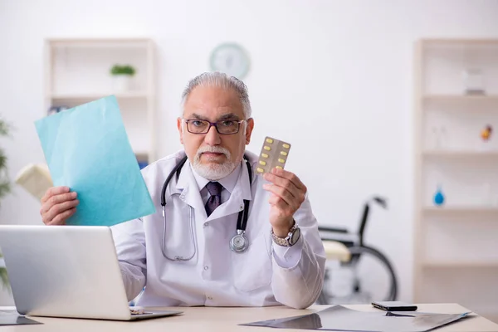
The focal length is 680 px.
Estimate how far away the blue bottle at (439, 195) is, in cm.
535.9
